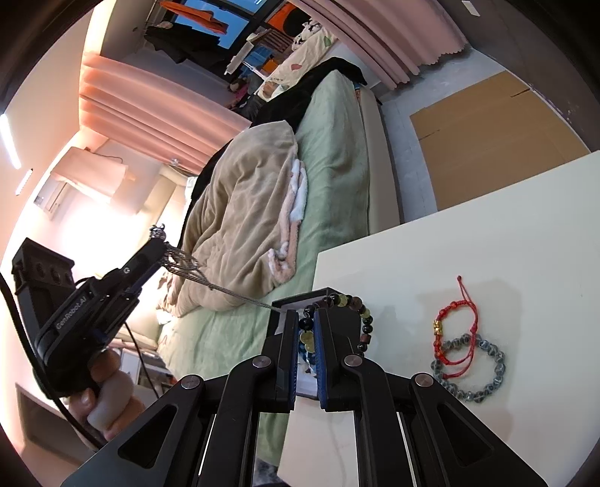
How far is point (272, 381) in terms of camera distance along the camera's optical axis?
72mm

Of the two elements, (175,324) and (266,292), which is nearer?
(266,292)

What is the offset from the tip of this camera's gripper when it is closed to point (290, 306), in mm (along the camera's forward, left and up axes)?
(170, 18, -27)

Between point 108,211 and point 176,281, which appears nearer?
point 176,281

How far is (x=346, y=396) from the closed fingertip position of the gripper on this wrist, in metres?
0.066

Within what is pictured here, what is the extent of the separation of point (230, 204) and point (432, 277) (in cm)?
56.9

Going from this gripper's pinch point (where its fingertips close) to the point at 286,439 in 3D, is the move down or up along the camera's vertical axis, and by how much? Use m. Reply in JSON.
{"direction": "down", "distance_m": 0.217}

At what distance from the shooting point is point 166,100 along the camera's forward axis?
130.6 centimetres

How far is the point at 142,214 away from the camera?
1846 millimetres

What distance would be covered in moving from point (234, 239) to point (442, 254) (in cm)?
48.6

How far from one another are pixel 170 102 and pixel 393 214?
189.8 centimetres

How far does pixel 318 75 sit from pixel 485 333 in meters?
1.201

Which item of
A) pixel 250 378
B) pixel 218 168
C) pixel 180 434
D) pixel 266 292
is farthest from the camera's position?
pixel 218 168

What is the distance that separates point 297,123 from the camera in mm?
820

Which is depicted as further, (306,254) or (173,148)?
(173,148)

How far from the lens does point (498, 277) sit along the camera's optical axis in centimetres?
14.8

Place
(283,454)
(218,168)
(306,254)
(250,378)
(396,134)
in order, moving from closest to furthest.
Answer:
(250,378)
(283,454)
(306,254)
(218,168)
(396,134)

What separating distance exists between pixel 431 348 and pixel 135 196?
2.542 meters

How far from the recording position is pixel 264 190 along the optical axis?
0.556 meters

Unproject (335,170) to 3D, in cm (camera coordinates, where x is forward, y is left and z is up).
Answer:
(52.3, -7.8, 20.9)

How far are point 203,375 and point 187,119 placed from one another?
6.312 ft

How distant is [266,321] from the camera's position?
0.420 metres

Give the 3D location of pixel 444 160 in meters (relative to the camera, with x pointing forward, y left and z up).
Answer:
(0.727, -0.555, 0.385)

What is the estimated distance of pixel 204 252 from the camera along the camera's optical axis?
784 mm

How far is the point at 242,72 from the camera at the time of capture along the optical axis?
1.683 metres

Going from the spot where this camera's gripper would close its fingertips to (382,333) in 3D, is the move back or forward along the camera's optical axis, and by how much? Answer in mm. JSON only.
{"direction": "forward", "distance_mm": 97}

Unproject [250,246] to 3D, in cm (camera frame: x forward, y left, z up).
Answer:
(48.1, 11.2, 2.4)
